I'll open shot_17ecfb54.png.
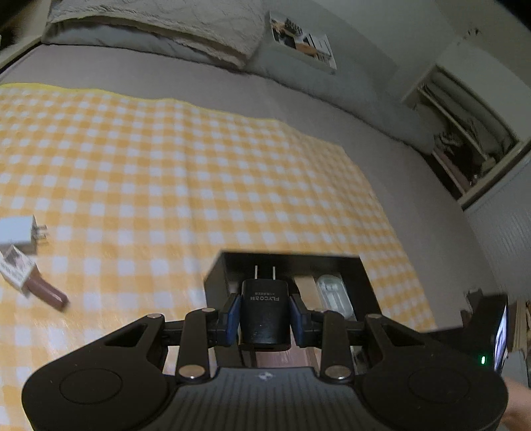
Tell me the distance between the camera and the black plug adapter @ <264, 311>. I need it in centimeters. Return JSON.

{"result_cm": 13.6}

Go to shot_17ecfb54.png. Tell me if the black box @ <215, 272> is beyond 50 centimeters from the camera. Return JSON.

{"result": false}

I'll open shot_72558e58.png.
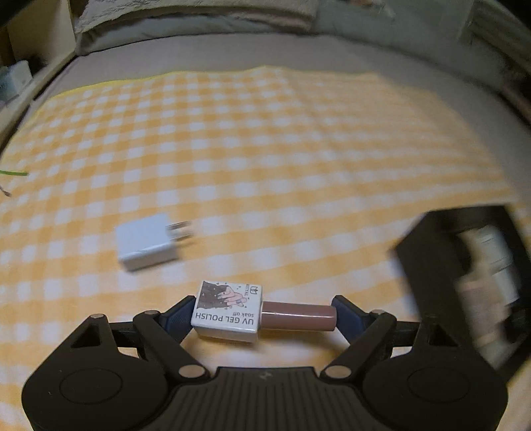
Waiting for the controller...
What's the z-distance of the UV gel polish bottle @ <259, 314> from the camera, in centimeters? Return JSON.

{"result_cm": 12.8}

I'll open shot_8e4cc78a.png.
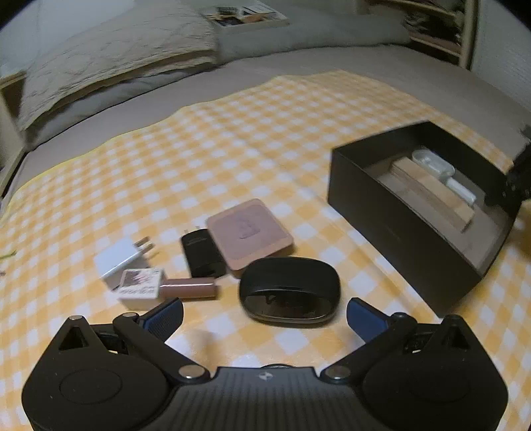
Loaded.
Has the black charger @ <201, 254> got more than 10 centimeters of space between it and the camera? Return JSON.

{"result": true}

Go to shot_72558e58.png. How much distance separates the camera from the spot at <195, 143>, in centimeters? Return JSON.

{"result_cm": 25.6}

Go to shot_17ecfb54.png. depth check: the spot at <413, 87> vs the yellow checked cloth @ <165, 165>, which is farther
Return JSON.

{"result": "spot at <413, 87>"}

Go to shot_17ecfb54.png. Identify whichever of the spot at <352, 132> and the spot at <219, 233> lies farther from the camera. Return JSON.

{"result": "spot at <352, 132>"}

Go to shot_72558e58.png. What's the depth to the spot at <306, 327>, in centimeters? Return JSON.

{"result_cm": 12.9}

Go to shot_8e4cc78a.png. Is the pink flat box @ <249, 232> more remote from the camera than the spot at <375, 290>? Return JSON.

{"result": true}

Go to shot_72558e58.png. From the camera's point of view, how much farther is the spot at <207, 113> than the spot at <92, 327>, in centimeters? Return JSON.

{"result_cm": 21.1}

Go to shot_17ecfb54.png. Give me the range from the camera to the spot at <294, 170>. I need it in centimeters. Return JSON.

{"result_cm": 49.2}

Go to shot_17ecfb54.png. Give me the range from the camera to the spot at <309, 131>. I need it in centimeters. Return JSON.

{"result_cm": 66.1}

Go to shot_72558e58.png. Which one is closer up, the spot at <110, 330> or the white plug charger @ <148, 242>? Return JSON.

{"result": "spot at <110, 330>"}

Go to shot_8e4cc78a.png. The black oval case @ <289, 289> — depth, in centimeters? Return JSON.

{"result_cm": 17.7}

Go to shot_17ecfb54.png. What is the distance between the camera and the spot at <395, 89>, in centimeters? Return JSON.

{"result_cm": 126.8}

